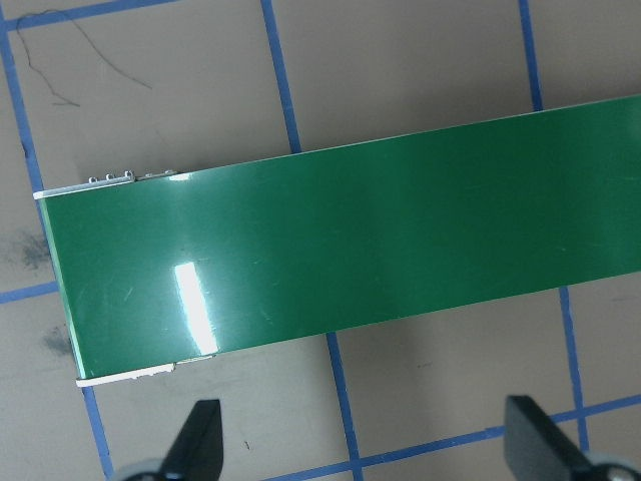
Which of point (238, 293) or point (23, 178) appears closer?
point (238, 293)

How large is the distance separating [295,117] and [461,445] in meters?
0.37

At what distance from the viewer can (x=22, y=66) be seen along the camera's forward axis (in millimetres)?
422

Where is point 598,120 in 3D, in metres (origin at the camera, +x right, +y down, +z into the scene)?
(0.230, -0.099, 0.390)

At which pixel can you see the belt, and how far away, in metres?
[350, 261], 0.385 metres

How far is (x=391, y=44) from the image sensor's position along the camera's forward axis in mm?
443

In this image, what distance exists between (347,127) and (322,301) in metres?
0.17

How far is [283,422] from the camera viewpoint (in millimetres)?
464

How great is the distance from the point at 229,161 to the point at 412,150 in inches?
6.82

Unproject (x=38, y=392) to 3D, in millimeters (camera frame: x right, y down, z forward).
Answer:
(-278, 149, 445)

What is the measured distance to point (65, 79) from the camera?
42.5 centimetres

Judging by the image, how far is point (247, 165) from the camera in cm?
37.3

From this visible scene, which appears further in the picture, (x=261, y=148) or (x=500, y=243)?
(x=261, y=148)

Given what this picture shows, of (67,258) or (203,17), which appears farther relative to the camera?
(203,17)

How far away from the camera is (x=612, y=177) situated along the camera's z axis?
0.40 m

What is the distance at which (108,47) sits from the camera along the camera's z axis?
1.397ft

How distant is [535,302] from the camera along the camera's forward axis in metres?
0.47

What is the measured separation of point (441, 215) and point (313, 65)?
0.19 meters
